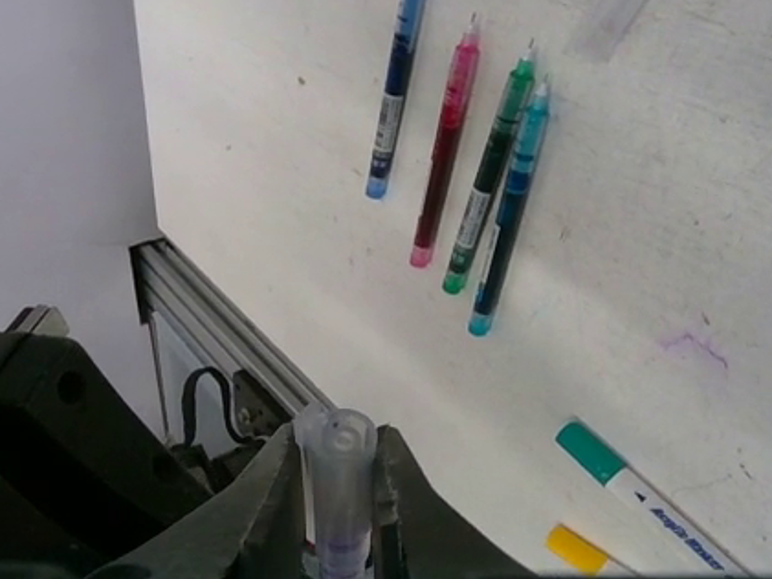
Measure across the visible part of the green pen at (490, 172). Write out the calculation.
Actual size ≈ 11.9 cm
Edges: (451, 294), (533, 43)
Size in pixels = √((533 - 451)² + (294 - 43)²) = 264 px
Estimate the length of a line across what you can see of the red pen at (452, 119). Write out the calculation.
Actual size ≈ 11.9 cm
Edges: (421, 265), (475, 13)
Size in pixels = √((475 - 421)² + (265 - 13)²) = 258 px
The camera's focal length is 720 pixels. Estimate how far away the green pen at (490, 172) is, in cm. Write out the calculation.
Depth = focal length · actual size / size in pixels = 720 · 11.9 / 264 = 32.5 cm
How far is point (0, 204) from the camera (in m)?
0.652
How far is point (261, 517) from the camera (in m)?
0.094
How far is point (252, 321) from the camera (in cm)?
60.2
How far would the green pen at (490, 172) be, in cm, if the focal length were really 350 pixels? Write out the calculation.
Depth = focal length · actual size / size in pixels = 350 · 11.9 / 264 = 15.8 cm
